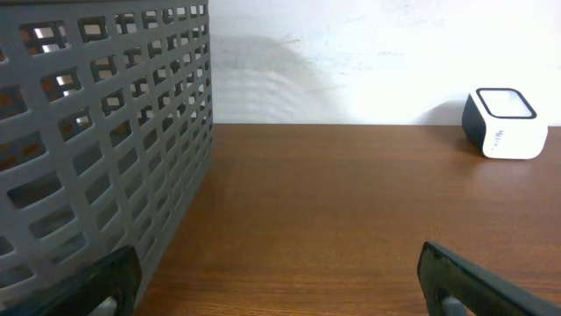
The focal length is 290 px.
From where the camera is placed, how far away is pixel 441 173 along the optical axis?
0.446m

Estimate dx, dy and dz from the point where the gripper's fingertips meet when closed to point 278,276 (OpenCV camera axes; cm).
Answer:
(-0.2, 8.6, 19.4)

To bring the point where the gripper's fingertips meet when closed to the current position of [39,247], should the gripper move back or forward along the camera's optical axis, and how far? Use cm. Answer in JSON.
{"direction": "forward", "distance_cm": 5.2}

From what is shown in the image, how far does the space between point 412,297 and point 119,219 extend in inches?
10.31

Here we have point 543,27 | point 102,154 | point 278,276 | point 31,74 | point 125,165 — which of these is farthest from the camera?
point 543,27

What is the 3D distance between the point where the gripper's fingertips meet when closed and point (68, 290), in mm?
57

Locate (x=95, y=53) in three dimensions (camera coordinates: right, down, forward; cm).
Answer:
(-11.0, -6.2, 16.7)

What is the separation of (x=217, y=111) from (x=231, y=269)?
17.01 inches

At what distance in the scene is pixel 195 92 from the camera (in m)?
0.347

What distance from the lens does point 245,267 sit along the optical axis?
29.9cm

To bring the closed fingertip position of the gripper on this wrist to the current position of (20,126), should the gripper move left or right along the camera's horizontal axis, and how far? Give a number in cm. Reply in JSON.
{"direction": "left", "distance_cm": 11.7}

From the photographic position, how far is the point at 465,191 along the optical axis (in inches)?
15.90

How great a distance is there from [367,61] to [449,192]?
0.300 meters

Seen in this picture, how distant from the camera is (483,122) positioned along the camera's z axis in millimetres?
472

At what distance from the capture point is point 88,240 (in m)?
0.176

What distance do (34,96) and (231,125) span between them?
508mm

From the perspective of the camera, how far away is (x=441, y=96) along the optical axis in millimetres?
583

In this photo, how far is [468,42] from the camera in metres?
0.530

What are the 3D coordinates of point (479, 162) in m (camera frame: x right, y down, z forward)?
(0.330, 0.007, 0.469)

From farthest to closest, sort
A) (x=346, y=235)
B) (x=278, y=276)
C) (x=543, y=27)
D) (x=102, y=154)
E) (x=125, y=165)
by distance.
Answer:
(x=543, y=27) > (x=346, y=235) > (x=278, y=276) > (x=125, y=165) > (x=102, y=154)

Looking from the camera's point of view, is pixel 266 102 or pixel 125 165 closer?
pixel 125 165

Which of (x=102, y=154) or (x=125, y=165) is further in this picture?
(x=125, y=165)

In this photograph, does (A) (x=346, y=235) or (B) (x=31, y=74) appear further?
(A) (x=346, y=235)

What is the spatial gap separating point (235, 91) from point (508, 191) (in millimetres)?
519

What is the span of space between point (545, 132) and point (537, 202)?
14.6 centimetres

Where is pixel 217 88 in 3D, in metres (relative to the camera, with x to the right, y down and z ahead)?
(-0.140, -0.155, 0.627)

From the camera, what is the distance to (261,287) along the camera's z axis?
0.912 ft
